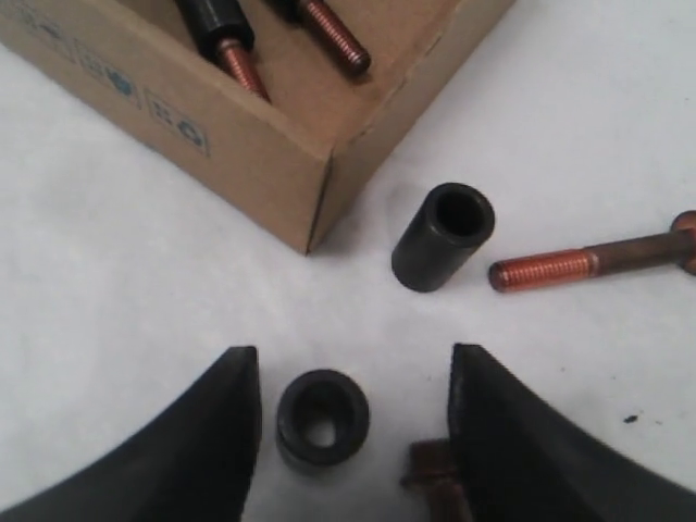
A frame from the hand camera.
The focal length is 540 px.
range to the short black sleeve near (322, 419) (inches) = 5
lens-to-copper bolt near (594, 259) distance (inches) = 6
